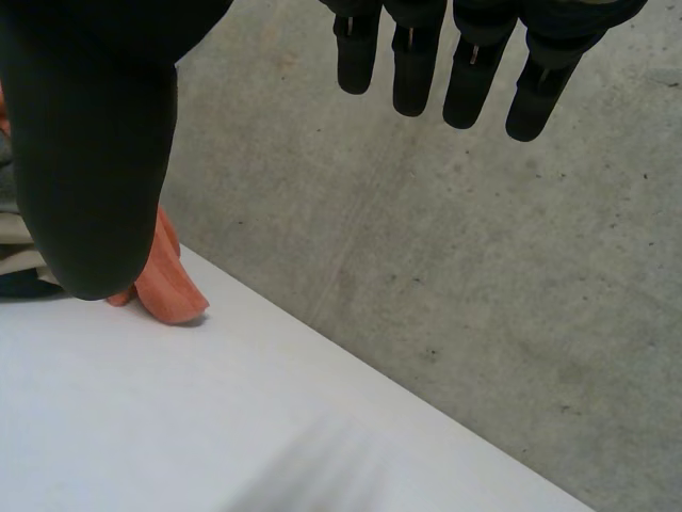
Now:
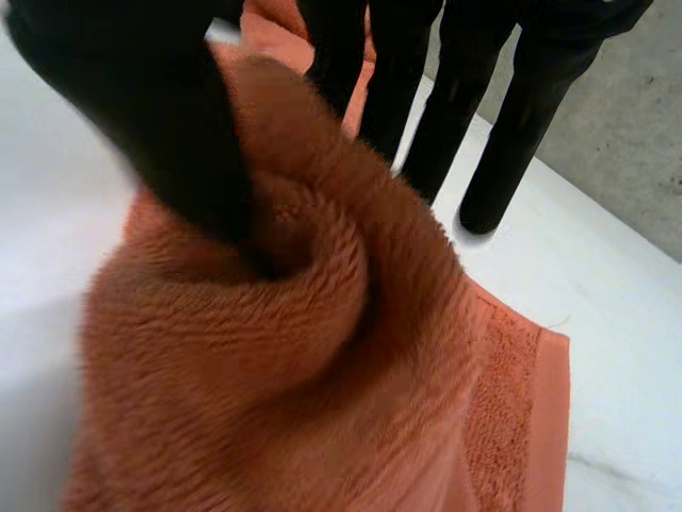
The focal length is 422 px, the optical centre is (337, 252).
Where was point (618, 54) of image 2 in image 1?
[368, 259]
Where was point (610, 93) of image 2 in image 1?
[370, 287]
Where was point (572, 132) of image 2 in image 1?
[352, 318]
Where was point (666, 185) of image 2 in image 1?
[425, 354]
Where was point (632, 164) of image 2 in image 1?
[398, 340]
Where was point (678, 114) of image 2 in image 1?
[416, 301]
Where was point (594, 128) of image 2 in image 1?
[366, 314]
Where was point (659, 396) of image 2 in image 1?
out of view
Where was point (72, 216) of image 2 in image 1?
out of view
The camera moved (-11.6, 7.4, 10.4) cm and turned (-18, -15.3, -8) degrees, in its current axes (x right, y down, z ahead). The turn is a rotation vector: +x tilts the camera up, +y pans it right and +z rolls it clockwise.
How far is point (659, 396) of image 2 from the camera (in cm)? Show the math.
Same point in image 1: out of view, so can't triangulate
Estimated depth ≈ 29.1 cm
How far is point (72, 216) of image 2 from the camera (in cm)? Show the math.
Same point in image 1: out of view, so can't triangulate
Estimated depth ≈ 24.1 cm
